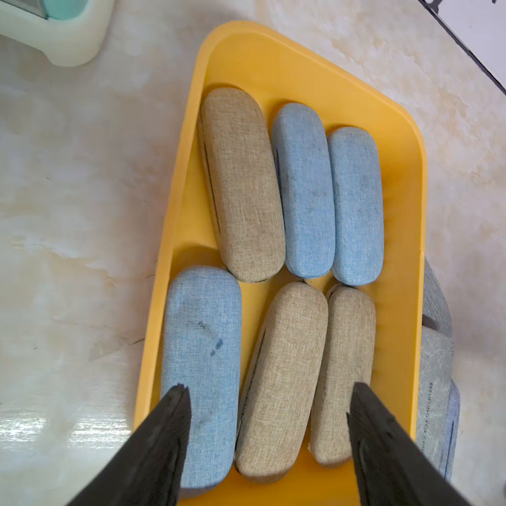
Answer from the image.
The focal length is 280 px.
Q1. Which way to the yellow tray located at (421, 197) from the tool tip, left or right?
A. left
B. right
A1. B.

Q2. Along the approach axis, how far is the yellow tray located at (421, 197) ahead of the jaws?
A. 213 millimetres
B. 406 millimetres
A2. A.

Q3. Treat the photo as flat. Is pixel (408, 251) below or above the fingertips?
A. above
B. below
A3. A.

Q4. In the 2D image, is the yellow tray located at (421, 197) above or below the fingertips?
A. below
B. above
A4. B.

